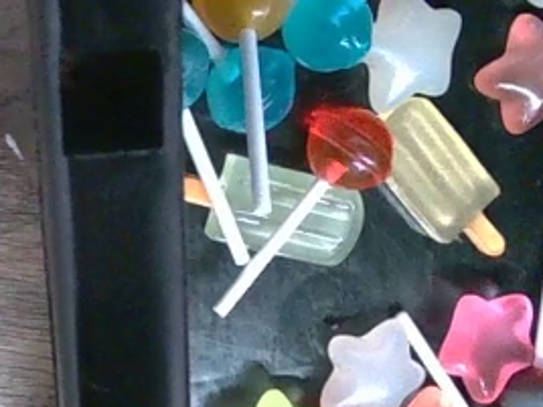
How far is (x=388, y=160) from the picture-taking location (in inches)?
5.75

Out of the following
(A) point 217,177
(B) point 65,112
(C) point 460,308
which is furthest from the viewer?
(C) point 460,308

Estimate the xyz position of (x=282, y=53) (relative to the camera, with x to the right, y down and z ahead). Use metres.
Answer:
(0.002, -0.026, 0.139)

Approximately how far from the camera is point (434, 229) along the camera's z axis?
0.521 feet

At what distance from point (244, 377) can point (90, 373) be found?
9.3 cm

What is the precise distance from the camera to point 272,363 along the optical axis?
0.152 meters

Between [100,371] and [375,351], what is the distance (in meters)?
0.103

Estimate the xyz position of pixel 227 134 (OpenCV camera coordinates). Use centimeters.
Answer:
(-0.8, -1.2, 14.1)

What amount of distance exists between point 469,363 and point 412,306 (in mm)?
16

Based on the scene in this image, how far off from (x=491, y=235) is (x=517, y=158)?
16mm

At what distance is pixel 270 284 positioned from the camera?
14.9cm

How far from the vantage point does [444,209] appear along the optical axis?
158 millimetres

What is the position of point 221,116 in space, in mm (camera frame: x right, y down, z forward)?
(-9, -15, 138)

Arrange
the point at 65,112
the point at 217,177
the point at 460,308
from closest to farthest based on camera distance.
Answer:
the point at 65,112
the point at 217,177
the point at 460,308

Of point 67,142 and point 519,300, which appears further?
point 519,300

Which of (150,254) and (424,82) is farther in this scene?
(424,82)

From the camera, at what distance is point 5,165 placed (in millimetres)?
137

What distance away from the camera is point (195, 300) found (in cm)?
14.4

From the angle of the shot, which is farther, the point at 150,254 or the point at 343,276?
the point at 343,276

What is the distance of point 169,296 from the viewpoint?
0.060m

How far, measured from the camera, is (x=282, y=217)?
0.146 metres

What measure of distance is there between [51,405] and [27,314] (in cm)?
1.9
